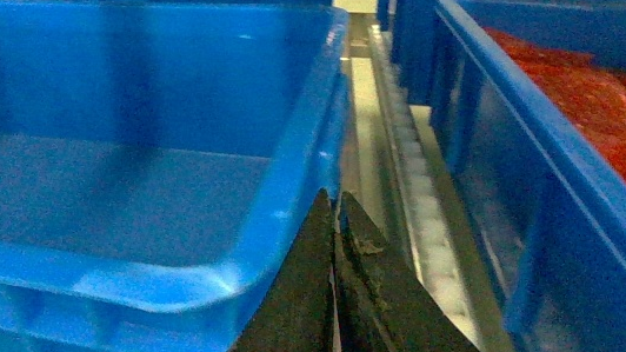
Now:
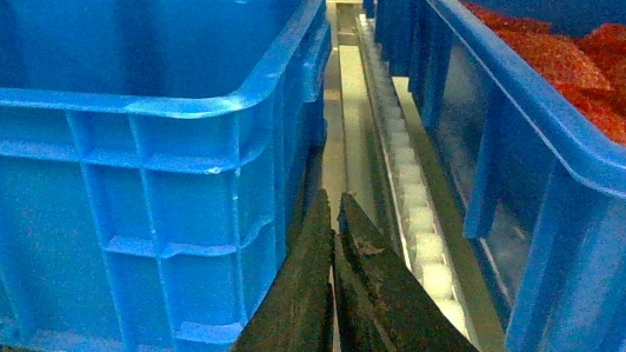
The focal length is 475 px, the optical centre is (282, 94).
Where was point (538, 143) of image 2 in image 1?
[615, 264]
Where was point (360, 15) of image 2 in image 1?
[373, 26]
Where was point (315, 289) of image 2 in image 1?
on the gripper
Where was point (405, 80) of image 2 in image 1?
[425, 111]
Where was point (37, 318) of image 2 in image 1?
out of view
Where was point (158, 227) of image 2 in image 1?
out of view
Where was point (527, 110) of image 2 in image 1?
[608, 232]
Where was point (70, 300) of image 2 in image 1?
out of view
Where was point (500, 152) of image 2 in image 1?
[554, 248]
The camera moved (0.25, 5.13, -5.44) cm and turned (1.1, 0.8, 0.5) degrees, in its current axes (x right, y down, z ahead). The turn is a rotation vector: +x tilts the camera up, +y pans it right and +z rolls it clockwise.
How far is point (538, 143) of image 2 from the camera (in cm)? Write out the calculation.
In image 1: (615, 264)
Lens distortion: small
Without the rotation = (615, 264) rotated by (-1.1, -0.8, -0.5) degrees = (609, 270)
Disparity in y = 270 - 143 = 127 px
Pixels from centre = 270 - 94 = 176 px
Depth = (focal length × move down - pixels from centre × move ahead) / disparity = (475 × 5.13 - 176 × (-5.44)) / 127 = (2436.75 - (-957.44)) / 127 = 3394.19 / 127 = 26.7 cm
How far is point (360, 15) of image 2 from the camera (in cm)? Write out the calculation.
In image 1: (373, 26)
Lens distortion: small
Without the rotation = (373, 26) rotated by (-1.1, -0.8, -0.5) degrees = (365, 35)
Disparity in y = 35 - 15 = 20 px
Pixels from centre = 35 - 94 = -59 px
Depth = (focal length × move down - pixels from centre × move ahead) / disparity = (475 × 5.13 - (-59) × (-5.44)) / 20 = (2436.75 - 320.96) / 20 = 2115.79 / 20 = 105.8 cm
